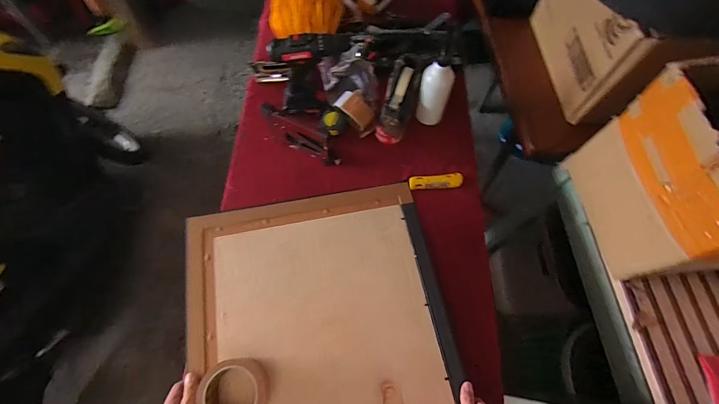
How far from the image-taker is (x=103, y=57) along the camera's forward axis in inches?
74.05

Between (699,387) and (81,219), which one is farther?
(81,219)

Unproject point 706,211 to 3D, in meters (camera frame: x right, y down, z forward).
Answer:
(0.506, 0.014, 0.480)

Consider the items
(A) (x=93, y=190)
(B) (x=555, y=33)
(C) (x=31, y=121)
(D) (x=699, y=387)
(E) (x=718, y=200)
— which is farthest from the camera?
(A) (x=93, y=190)

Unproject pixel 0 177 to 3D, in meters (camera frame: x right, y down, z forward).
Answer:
(-1.188, -0.083, 1.091)

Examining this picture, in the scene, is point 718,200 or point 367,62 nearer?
point 718,200

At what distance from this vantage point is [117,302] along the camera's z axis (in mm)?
1301

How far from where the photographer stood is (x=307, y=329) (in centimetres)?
58.6

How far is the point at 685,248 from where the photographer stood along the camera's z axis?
0.521 meters

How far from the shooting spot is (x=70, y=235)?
1.203 meters

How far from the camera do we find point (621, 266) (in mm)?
669

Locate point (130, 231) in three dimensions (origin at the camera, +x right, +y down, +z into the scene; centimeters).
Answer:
(-95.3, 12.2, 137.2)

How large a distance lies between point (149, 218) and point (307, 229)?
1.119 meters

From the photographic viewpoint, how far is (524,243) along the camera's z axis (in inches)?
42.39

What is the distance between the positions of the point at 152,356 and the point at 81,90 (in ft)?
5.005

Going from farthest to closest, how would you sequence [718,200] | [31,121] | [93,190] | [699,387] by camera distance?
[93,190], [31,121], [699,387], [718,200]

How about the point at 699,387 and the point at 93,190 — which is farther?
the point at 93,190

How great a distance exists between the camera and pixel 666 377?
2.031 feet

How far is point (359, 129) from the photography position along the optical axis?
0.834 metres

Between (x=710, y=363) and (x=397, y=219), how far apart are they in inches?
25.54

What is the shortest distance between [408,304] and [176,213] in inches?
50.71

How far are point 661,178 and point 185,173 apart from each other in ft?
5.426

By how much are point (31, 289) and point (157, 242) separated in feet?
1.403
